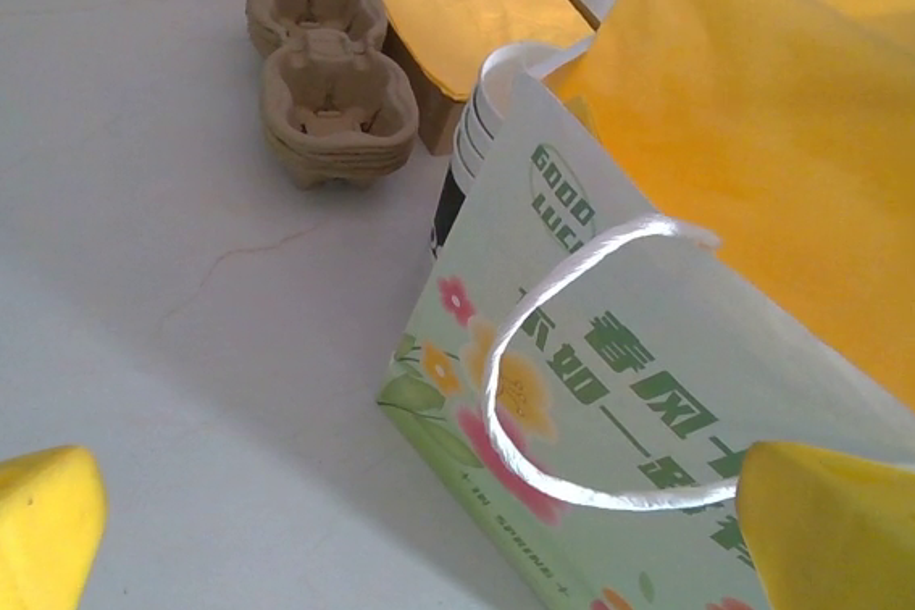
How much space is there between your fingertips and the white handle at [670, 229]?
The gap between the jaw tips and the white handle at [670, 229] is about 9.9cm.
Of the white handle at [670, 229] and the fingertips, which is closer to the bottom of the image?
The fingertips are nearer the bottom of the image than the white handle at [670, 229].
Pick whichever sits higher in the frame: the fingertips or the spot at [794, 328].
The spot at [794, 328] is higher in the frame.
